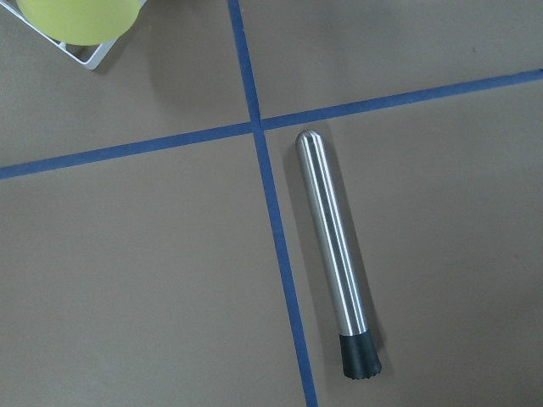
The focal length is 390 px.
Q1. The surface at (109,198) to the surface at (265,297), how far, in millimetres?
A1. approximately 157 mm

Q2. From the camera, how far is the surface at (109,198), in millimetres?
A2. approximately 336 mm

Q3. The surface at (151,385) is how far from the camera, in millimetres?
A3. approximately 336 mm

